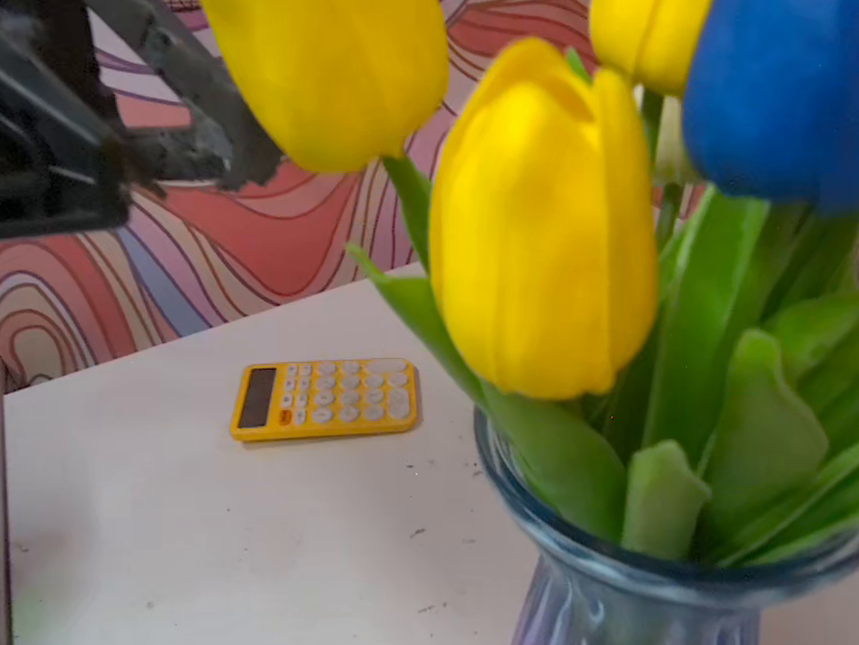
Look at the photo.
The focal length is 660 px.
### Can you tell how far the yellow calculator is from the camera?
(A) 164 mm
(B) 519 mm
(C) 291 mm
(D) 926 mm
(B) 519 mm

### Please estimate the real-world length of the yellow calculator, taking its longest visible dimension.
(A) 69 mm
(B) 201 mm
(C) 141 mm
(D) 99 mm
(C) 141 mm

